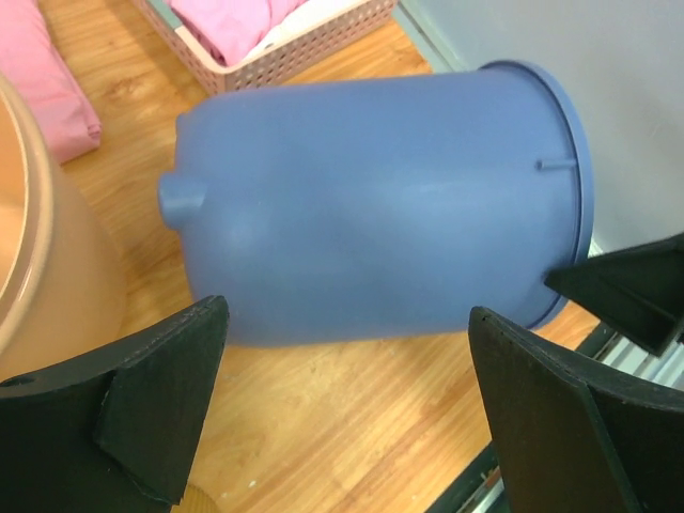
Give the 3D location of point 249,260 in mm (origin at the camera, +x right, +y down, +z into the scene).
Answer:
(-59, 0, 248)

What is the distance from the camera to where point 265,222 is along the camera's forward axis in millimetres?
246

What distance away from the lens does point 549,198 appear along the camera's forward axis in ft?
0.886

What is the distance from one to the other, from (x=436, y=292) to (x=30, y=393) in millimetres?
242

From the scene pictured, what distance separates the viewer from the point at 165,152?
1.466 feet

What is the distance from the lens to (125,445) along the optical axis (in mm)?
84

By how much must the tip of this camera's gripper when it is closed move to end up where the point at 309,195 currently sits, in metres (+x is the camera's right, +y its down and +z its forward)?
(-0.023, -0.057, 0.099)

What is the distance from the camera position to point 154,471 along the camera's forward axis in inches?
3.82

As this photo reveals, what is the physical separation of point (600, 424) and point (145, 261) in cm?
42.4

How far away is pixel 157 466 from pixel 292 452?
0.339 meters

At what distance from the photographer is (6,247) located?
0.386 meters

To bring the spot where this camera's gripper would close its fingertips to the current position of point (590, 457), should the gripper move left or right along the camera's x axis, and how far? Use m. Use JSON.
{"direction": "right", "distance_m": 0.044}

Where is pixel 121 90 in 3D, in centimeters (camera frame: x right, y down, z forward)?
(-24.8, -18.6, 45.0)

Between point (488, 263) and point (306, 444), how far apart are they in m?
0.264

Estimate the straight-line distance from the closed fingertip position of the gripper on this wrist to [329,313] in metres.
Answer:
0.129

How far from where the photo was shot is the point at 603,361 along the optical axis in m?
0.529

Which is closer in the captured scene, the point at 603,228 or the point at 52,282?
the point at 52,282

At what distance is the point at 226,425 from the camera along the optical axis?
398mm

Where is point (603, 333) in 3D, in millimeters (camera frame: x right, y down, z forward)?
(338, 98, 549)

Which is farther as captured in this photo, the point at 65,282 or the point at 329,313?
the point at 329,313

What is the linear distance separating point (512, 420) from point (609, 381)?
0.033m

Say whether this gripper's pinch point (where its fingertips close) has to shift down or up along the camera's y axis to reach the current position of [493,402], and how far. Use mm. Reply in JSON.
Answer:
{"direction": "down", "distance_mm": 24}

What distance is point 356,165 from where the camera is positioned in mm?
253

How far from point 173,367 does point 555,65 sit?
0.593 metres

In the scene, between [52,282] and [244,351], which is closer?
[52,282]

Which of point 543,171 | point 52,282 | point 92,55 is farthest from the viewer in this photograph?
point 92,55

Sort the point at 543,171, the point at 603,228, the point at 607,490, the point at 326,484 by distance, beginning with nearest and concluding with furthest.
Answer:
the point at 607,490 → the point at 543,171 → the point at 326,484 → the point at 603,228
